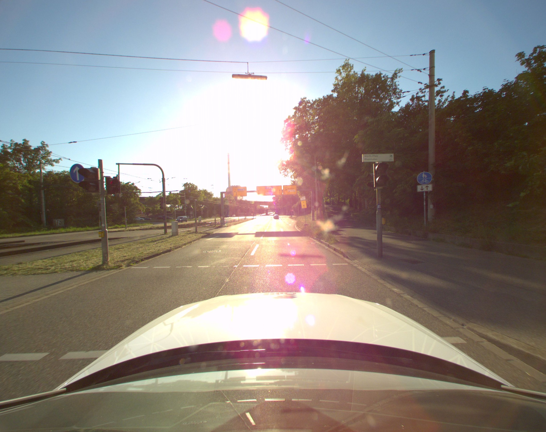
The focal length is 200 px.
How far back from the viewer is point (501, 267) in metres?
4.68

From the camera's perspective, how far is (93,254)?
881 centimetres

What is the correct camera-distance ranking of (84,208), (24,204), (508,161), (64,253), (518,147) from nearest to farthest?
(508,161) < (518,147) < (64,253) < (24,204) < (84,208)

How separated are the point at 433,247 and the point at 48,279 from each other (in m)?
11.6

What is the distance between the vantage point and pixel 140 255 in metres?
7.66

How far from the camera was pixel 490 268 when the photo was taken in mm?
4709

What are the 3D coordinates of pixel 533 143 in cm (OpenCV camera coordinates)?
(910, -248, 724)

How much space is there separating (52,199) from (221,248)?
158 feet

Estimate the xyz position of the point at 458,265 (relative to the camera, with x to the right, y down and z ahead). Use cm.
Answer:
(449, 123, 505)

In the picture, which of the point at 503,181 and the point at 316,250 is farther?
the point at 503,181

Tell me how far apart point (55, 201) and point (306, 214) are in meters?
61.8

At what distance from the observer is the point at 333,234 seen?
13634mm

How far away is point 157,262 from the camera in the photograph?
22.5 feet

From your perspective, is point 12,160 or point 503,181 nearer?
point 503,181

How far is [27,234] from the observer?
27307 mm

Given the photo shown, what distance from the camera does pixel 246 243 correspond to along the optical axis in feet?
37.6

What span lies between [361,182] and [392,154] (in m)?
6.53

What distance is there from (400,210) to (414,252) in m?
14.2

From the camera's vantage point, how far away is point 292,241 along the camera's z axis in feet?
39.8

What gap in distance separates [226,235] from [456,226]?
14.8 meters

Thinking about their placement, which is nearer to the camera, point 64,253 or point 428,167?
point 64,253

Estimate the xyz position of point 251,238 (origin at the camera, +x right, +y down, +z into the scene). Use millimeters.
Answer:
(-1727, 1601, 14073)

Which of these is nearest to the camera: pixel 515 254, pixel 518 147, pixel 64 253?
pixel 515 254
